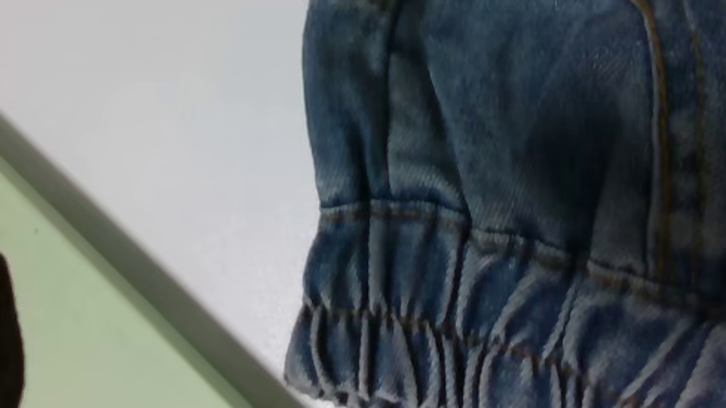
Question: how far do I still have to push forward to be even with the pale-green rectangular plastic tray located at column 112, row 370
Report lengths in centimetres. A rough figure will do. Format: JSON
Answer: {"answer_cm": 10}

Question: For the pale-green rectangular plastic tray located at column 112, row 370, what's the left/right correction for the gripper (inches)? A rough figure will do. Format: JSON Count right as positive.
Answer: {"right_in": -3}

